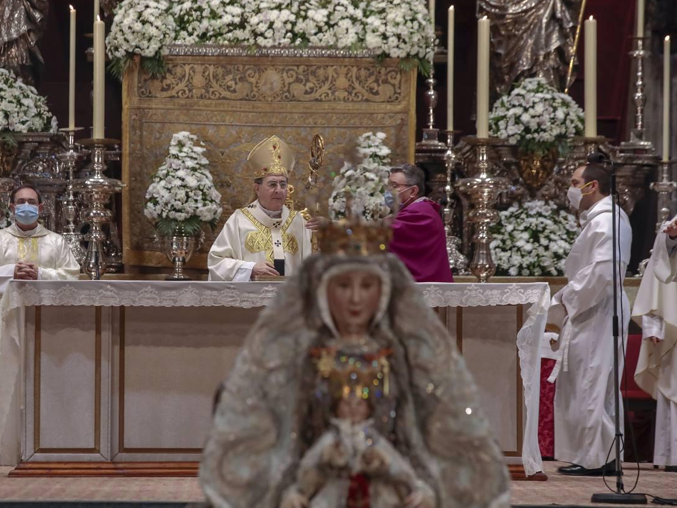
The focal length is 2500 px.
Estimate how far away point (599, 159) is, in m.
13.258
